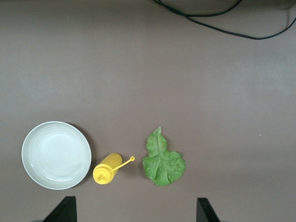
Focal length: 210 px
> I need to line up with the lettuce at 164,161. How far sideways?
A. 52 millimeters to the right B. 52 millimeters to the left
A.
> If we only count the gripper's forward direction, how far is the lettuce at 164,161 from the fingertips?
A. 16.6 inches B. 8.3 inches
A.
